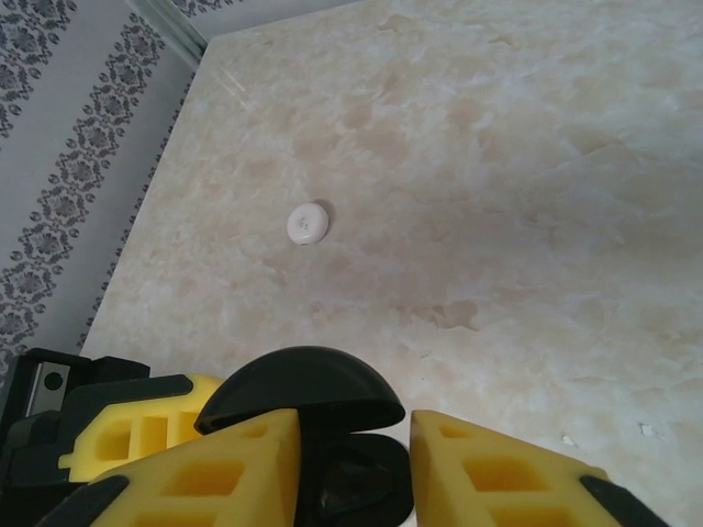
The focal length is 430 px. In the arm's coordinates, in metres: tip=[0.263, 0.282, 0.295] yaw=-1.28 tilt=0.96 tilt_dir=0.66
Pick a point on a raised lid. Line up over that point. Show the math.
Raised lid: at (302, 388)
Where the gripper would land: (356, 431)
Error right in the picture ~ -0.009 m
Error up in the picture ~ 0.008 m
Picture right, in the arm's axes = (cos(yaw), sin(yaw)) = (cos(-1.28), sin(-1.28)) = (0.287, -0.958)
Picture up, in the arm's axes = (-sin(yaw), cos(yaw)) = (0.958, 0.287)
Move = error right * picture right + error up * picture up = -0.009 * (0.287, -0.958) + 0.008 * (0.958, 0.287) = (0.005, 0.011) m
Target = tip + move = (0.263, 0.282) + (0.005, 0.011) = (0.268, 0.293) m
Length of the move = sqrt(0.005**2 + 0.011**2) = 0.012 m
Lined up to begin with (within 0.02 m)? 0.012 < 0.02, so yes
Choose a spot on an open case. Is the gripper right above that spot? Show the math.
Open case: at (357, 490)
Where the gripper would land: (356, 431)
Error right in the picture ~ -0.002 m
Error up in the picture ~ -0.012 m
Picture right, in the arm's axes = (cos(yaw), sin(yaw)) = (cos(-1.28), sin(-1.28)) = (0.287, -0.958)
Picture up, in the arm's axes = (-sin(yaw), cos(yaw)) = (0.958, 0.287)
Move = error right * picture right + error up * picture up = -0.002 * (0.287, -0.958) + (-0.012) * (0.958, 0.287) = (-0.012, -0.002) m
Target = tip + move = (0.263, 0.282) + (-0.012, -0.002) = (0.251, 0.280) m
Length of the move = sqrt((-0.012)**2 + (-0.002)**2) = 0.012 m
Lined up (within 0.02 m)? 0.012 < 0.02, so yes
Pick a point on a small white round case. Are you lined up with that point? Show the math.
Small white round case: at (309, 224)
Where the gripper would land: (356, 431)
Error right in the picture ~ -0.186 m
Error up in the picture ~ 0.230 m
Picture right, in the arm's axes = (cos(yaw), sin(yaw)) = (cos(-1.28), sin(-1.28)) = (0.287, -0.958)
Picture up, in the arm's axes = (-sin(yaw), cos(yaw)) = (0.958, 0.287)
Move = error right * picture right + error up * picture up = -0.186 * (0.287, -0.958) + 0.230 * (0.958, 0.287) = (0.167, 0.244) m
Target = tip + move = (0.263, 0.282) + (0.167, 0.244) = (0.430, 0.526) m
Length of the move = sqrt(0.167**2 + 0.244**2) = 0.296 m
Lined up (within 0.02 m)? 0.296 >= 0.02, so no
